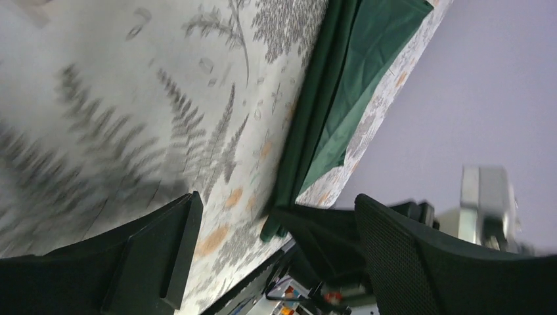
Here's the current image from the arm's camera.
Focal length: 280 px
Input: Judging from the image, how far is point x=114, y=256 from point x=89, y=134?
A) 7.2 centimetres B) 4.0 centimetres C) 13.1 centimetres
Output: B
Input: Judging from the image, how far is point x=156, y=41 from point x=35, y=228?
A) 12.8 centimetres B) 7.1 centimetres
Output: B
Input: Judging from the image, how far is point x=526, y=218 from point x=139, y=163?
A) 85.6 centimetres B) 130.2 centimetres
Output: A
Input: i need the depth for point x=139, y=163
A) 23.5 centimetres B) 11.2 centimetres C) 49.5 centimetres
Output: B
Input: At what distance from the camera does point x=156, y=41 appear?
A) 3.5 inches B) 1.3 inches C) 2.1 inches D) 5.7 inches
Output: A
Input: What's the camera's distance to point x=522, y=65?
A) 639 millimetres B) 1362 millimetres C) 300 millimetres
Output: A
